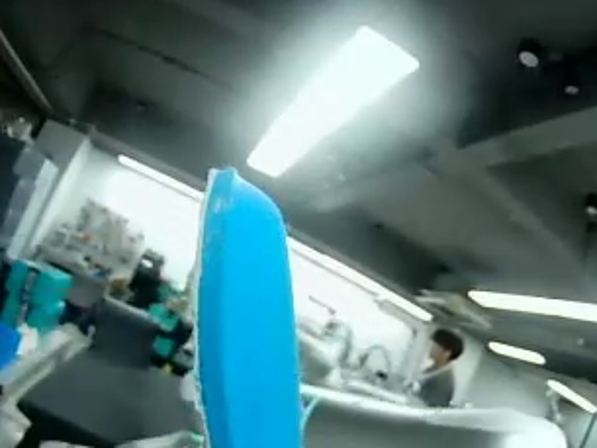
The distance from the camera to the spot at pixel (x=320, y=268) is 5.47 m.
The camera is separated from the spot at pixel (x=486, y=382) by 5.07 m.
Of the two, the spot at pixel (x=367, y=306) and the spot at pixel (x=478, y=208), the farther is the spot at pixel (x=367, y=306).
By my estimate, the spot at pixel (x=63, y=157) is 5.12 m from the camera.
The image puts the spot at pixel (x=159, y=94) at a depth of 4.75 m.
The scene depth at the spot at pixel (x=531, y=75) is 2.23 m.
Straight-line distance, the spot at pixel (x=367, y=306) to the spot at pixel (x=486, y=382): 2.05 m.
